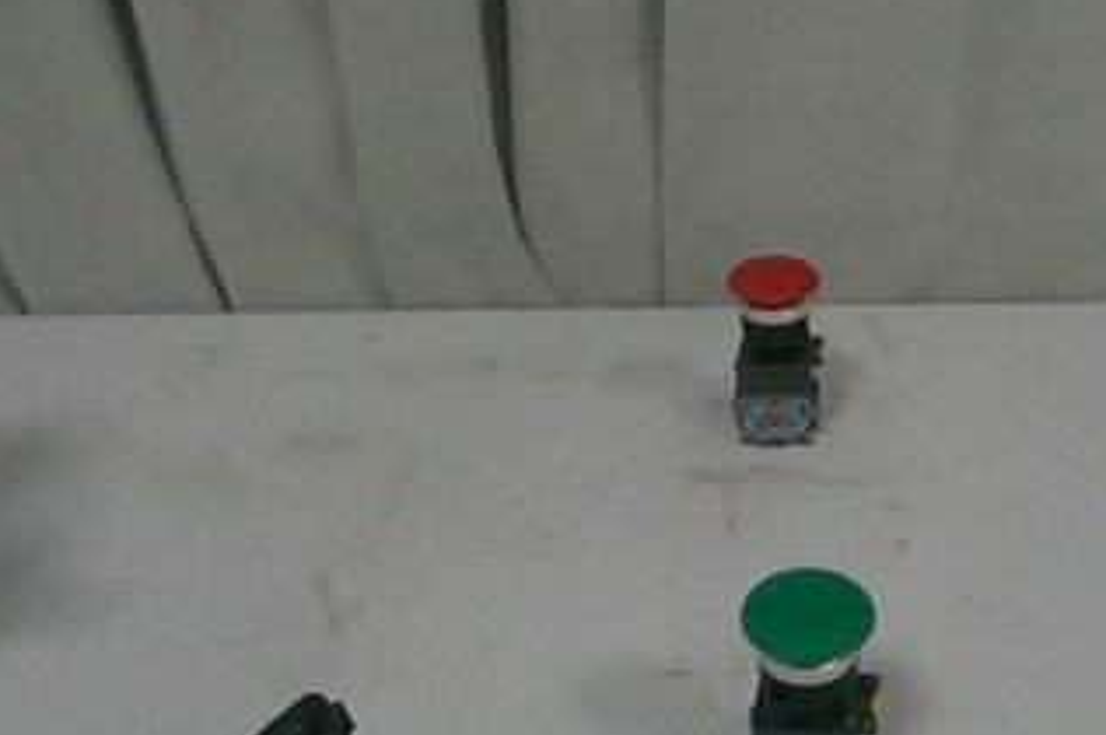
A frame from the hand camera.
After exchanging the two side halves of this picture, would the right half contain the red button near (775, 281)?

no

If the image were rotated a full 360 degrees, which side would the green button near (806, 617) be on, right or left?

right

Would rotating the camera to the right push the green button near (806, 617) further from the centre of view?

no

